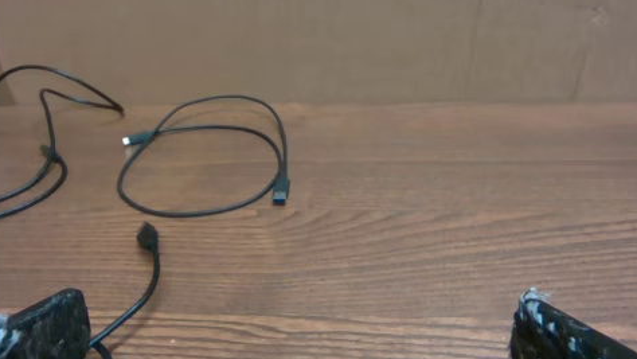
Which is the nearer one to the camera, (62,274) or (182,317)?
(182,317)

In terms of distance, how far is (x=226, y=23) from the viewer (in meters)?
0.568

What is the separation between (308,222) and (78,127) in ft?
1.235

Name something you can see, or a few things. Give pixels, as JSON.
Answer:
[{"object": "cables", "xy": [282, 194]}]

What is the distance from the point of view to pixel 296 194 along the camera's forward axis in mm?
428

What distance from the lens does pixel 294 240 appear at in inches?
14.62

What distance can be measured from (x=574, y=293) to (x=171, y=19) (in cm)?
54.3

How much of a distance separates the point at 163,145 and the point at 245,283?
0.259m

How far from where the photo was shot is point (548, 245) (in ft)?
1.177

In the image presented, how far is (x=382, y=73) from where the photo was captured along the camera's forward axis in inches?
23.36

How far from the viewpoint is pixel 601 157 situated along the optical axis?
1.545 feet

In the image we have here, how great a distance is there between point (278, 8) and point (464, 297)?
1.373ft

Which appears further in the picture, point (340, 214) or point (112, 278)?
point (340, 214)

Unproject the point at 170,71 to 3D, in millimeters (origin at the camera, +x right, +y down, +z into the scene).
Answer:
(-210, -152, 606)

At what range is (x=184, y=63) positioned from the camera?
0.599m

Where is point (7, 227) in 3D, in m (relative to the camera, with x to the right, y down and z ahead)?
(-0.287, 0.045, 0.393)

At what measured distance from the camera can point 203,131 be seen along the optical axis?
0.553 metres

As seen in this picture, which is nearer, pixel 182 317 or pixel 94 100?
pixel 182 317
